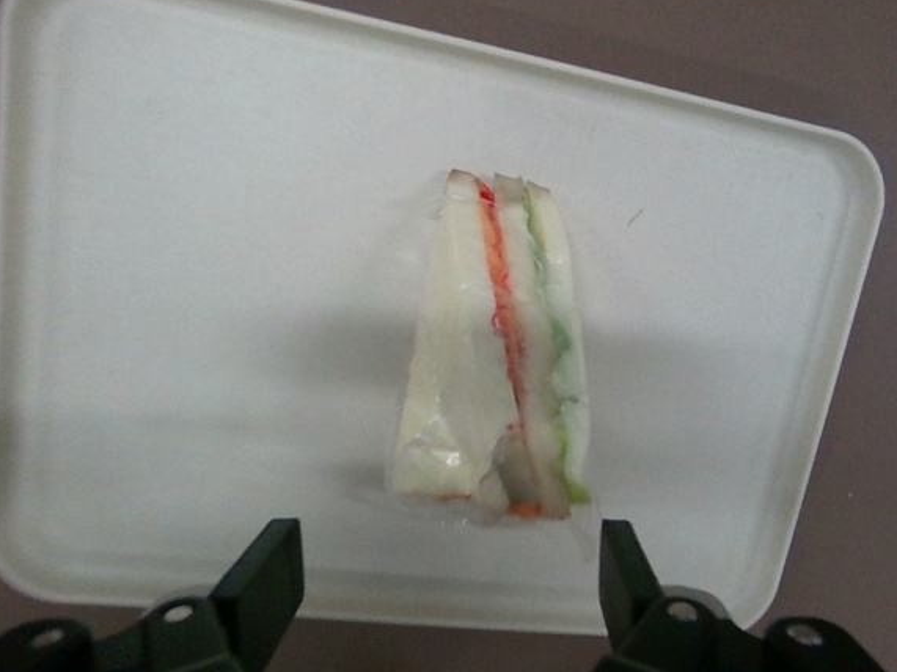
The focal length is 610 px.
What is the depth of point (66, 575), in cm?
27.2
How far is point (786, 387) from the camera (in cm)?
31.2
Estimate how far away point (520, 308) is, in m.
0.215
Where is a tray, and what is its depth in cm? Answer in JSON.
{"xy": [225, 156], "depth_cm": 25.1}
